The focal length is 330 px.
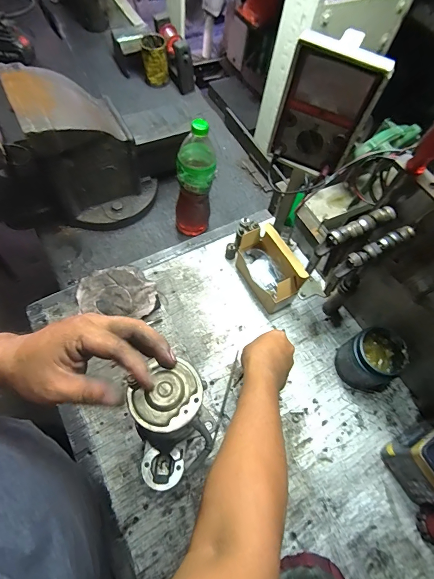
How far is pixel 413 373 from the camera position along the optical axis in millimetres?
618

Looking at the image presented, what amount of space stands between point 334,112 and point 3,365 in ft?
1.676

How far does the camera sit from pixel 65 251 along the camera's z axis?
29.32 inches

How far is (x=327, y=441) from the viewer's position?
22.89 inches

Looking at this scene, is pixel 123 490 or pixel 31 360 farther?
pixel 123 490

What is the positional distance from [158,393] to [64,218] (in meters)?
0.582

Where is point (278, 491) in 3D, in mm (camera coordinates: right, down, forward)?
(62, 205, 338)

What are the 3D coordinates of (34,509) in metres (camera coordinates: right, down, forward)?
(-0.151, 0.181, 0.273)

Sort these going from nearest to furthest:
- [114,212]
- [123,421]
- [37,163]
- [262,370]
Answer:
[262,370], [123,421], [37,163], [114,212]

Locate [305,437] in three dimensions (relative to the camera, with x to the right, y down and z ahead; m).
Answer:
(0.155, 0.259, 0.580)

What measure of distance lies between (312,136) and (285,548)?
631 millimetres

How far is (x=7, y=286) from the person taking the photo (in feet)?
5.469

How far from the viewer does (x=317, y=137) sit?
502mm

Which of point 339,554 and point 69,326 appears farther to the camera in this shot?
point 339,554

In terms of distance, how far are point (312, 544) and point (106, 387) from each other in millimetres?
447

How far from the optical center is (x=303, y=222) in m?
0.721

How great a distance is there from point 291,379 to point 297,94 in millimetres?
473

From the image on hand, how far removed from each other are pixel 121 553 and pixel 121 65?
47.72 inches

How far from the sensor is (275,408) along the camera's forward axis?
44.1cm

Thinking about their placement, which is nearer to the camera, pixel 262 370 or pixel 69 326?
pixel 69 326

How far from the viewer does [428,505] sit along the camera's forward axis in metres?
0.513

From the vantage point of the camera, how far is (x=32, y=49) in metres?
1.018

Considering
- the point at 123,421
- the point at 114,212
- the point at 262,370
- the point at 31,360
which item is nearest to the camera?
the point at 31,360
